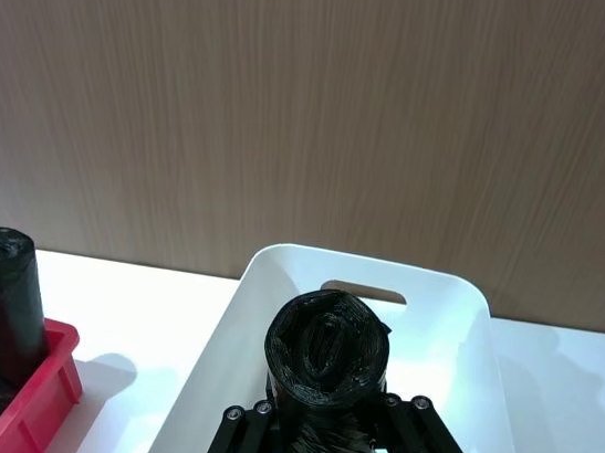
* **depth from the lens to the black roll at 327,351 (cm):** 13.0
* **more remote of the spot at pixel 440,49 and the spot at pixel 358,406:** spot at pixel 440,49
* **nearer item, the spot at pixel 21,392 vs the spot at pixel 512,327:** spot at pixel 21,392
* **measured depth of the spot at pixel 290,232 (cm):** 47.2
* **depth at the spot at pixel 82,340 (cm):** 43.2
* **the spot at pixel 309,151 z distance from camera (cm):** 41.6
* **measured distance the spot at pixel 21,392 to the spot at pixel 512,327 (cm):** 46.7
